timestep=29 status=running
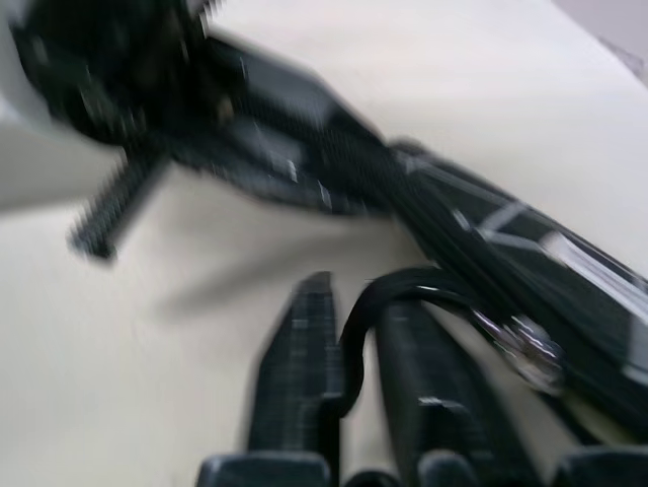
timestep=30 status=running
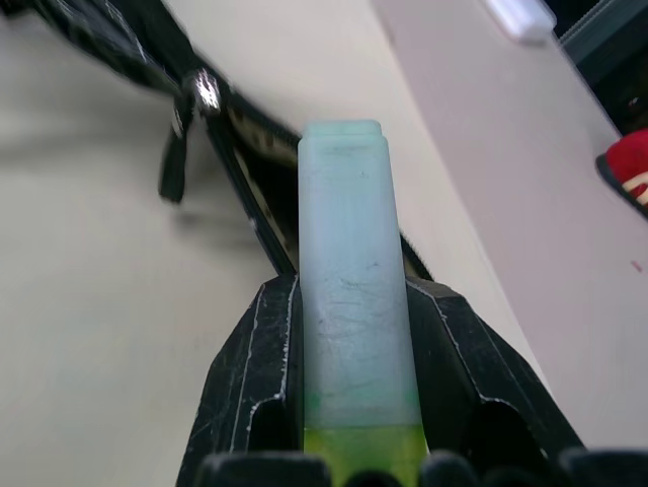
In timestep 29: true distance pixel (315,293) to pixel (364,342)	1.4 centimetres
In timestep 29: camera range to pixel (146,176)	12.3 centimetres
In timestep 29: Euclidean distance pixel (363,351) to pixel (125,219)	8.5 centimetres
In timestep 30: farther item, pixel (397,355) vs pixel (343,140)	Pixel (343,140)
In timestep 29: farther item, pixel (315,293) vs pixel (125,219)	Pixel (125,219)
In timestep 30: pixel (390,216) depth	9.8 centimetres
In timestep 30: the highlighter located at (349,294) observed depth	8.7 centimetres
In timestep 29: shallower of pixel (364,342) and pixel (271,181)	Pixel (364,342)
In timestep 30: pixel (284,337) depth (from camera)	6.8 centimetres
